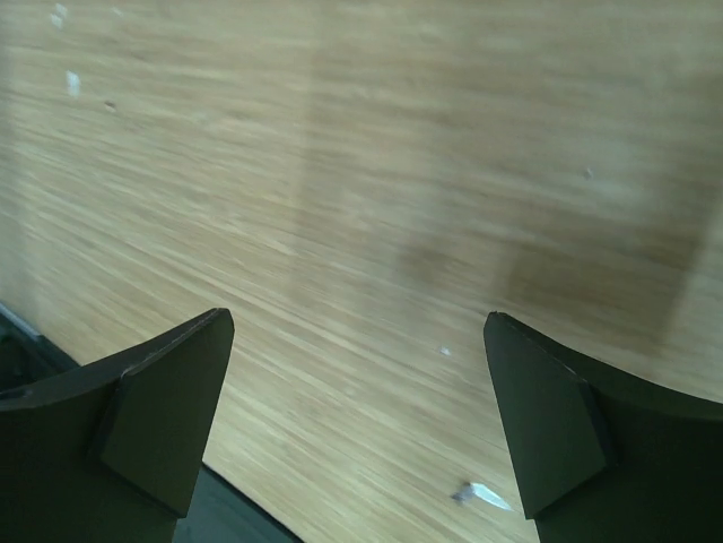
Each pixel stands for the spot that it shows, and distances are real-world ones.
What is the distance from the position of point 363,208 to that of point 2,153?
1.218ft

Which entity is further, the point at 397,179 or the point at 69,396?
the point at 397,179

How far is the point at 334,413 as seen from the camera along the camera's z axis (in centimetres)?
21.5

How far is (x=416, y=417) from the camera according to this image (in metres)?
0.19

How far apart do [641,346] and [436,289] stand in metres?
0.07

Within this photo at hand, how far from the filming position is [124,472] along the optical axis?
0.280ft

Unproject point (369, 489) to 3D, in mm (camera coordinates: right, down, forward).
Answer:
(3, 105, 211)

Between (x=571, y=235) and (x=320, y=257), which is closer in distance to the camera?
(x=571, y=235)

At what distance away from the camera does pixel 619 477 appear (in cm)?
7.3

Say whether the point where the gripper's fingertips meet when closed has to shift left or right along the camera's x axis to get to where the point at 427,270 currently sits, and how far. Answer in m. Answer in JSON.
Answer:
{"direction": "right", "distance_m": 0.028}

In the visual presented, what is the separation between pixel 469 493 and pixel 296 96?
18.3cm

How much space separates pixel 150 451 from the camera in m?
0.10

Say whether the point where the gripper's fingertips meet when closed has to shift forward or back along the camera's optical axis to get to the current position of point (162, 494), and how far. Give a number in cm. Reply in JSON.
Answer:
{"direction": "back", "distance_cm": 4.8}

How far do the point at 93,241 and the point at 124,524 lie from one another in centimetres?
28.1

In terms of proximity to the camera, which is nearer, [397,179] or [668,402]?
[668,402]

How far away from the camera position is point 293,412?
0.23m

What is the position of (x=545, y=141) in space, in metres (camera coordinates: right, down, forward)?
(0.058, -0.041, 0.141)

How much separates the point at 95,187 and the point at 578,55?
0.30 m

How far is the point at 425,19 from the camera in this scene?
0.508 feet

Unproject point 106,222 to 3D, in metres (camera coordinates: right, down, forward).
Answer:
(-0.176, -0.033, 0.301)

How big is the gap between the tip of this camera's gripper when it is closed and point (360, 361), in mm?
55

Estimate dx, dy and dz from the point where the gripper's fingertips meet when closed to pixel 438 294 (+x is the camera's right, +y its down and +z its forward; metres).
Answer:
(0.032, -0.009, 0.023)

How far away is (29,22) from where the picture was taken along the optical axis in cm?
30.8

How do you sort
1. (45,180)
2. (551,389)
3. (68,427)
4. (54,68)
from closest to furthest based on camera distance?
1. (68,427)
2. (551,389)
3. (54,68)
4. (45,180)

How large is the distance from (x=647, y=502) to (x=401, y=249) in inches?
4.81

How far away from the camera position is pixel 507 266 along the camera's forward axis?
6.11 inches

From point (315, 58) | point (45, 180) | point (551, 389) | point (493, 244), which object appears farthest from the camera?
point (45, 180)
